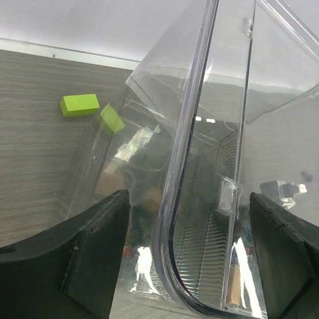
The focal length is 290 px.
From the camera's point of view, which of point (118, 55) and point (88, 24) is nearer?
point (88, 24)

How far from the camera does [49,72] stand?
18.38 inches

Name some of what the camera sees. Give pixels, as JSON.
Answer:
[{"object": "tilted clear case", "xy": [244, 133]}]

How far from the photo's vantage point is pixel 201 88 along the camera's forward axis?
0.520ft

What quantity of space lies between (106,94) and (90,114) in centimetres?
5.2

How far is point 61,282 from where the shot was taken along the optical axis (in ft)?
0.251

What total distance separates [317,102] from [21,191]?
14.69 inches

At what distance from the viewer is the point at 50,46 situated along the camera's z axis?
0.485 metres

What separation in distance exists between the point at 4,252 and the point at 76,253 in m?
0.018

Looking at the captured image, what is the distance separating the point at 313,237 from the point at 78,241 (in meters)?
0.069

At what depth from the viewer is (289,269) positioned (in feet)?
0.271

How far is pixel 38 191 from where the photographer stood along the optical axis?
0.407 metres

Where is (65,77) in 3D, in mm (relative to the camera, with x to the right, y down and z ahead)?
(-148, -131, 477)

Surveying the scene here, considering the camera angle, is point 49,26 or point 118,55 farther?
point 118,55

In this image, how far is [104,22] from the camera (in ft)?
1.517

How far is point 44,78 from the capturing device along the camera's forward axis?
0.460 metres

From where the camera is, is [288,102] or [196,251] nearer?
[196,251]

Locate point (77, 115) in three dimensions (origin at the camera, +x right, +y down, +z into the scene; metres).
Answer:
(-0.126, -0.069, 0.464)
